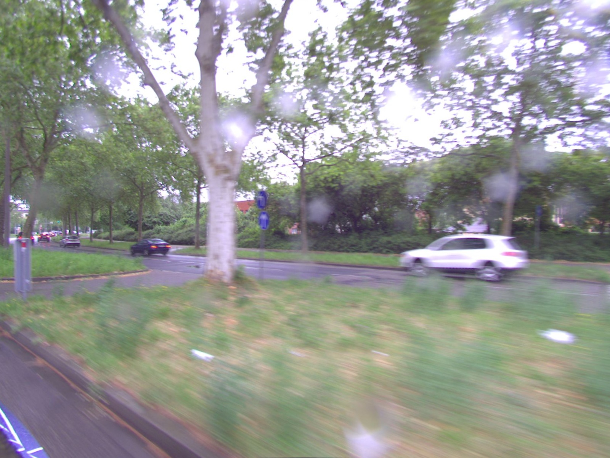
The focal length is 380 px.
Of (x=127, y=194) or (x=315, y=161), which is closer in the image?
(x=315, y=161)

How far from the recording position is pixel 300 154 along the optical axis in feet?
78.2

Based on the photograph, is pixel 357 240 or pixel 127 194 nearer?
pixel 357 240

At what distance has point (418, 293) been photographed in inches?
353

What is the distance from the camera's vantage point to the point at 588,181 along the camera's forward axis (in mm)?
19169

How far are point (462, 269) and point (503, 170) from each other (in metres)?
10.1

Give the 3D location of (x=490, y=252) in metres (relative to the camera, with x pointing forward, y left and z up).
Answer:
(13.28, -6.46, -0.78)

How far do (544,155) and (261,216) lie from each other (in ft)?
57.3

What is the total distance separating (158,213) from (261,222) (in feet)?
145

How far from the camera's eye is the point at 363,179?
2761 cm

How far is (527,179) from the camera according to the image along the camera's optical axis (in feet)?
68.3

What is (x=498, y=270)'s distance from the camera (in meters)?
13.1

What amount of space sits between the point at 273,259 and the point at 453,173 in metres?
11.7

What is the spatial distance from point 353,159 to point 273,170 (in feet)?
18.4

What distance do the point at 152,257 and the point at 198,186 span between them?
1034 centimetres

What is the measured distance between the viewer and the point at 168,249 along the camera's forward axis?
29114mm

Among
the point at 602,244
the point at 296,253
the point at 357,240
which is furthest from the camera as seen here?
the point at 357,240

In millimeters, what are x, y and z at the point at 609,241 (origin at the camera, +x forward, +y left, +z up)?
(19304, -15431, -605)

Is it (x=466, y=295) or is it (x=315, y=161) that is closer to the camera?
(x=466, y=295)

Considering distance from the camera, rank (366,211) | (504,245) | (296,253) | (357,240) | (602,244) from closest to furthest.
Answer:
(504,245)
(602,244)
(296,253)
(357,240)
(366,211)

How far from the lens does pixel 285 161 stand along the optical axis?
25.4m

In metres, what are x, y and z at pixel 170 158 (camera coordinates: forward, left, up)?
(30.11, 10.62, 5.44)

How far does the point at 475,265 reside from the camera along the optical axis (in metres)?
13.5
